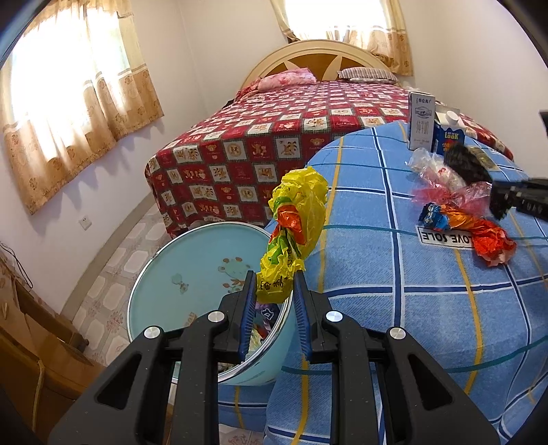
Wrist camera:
The camera sees the crumpled yellow plastic wrapper at (296, 229) at a depth of thirteen centimetres.
The estimated depth of the spot at (371, 299) from the camera is sixteen centimetres.
In camera coordinates, the spot at (303, 80) has a depth of one hundred seventy centimetres.
